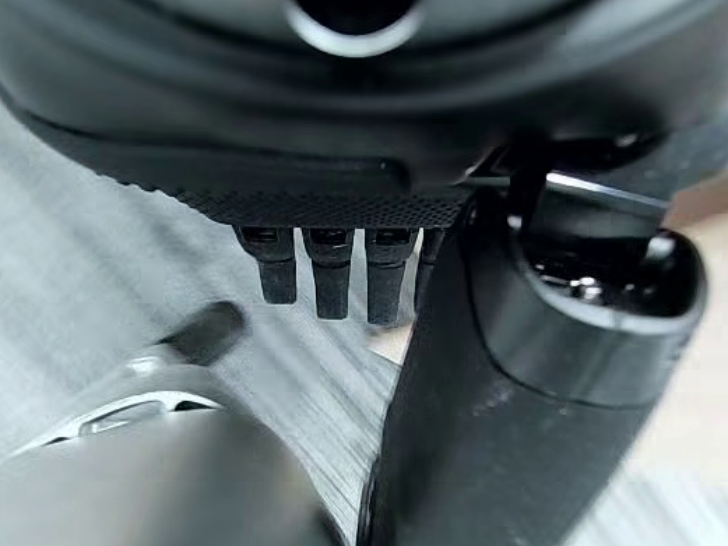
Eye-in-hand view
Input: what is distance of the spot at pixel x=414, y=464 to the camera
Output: 0.079 metres
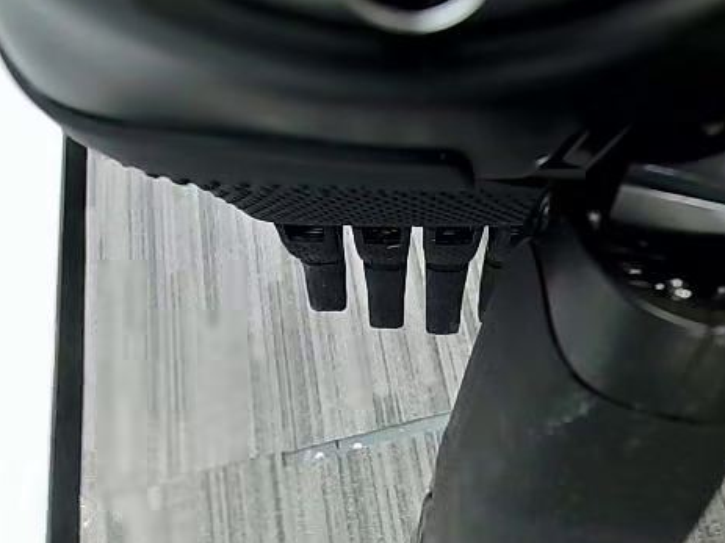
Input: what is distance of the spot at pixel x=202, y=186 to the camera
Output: 0.083 metres
